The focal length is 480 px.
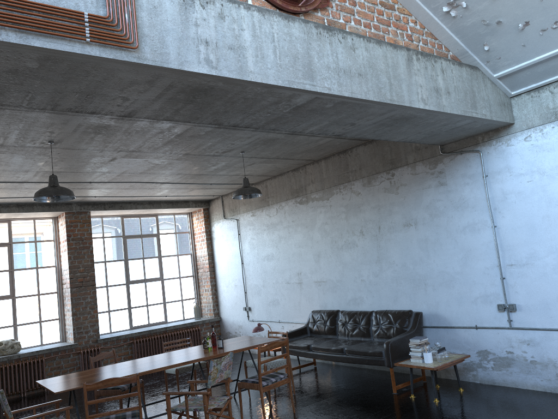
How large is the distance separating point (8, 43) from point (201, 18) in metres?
1.37

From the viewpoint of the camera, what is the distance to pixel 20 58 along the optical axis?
3.00 metres

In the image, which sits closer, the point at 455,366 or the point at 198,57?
the point at 198,57

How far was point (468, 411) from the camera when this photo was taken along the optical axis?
5.71m

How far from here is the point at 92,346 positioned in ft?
34.9

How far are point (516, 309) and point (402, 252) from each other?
6.39 feet

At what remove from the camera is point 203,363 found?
7.88 meters

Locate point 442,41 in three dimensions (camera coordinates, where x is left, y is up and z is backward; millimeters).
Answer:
(-1932, 1991, -5722)

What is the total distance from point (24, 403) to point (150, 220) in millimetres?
5171

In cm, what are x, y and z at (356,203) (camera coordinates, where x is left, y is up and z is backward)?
(-138, 10, -859)

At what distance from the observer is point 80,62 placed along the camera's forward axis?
124 inches

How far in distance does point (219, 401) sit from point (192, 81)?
3849mm

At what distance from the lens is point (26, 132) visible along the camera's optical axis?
228 inches

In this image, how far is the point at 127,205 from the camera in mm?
11542

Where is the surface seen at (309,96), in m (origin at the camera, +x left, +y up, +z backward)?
(-0.28, 1.01, -4.33)

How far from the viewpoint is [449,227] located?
7.11 m

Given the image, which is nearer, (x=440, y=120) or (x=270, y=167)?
(x=440, y=120)

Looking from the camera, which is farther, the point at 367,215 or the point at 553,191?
the point at 367,215

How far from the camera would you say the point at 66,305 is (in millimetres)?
10837

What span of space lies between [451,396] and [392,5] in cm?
491

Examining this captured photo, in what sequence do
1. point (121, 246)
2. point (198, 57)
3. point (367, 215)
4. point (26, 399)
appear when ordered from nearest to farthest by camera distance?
1. point (198, 57)
2. point (367, 215)
3. point (26, 399)
4. point (121, 246)

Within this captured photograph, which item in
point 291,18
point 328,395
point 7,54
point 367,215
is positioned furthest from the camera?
point 367,215

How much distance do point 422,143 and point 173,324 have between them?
785 cm
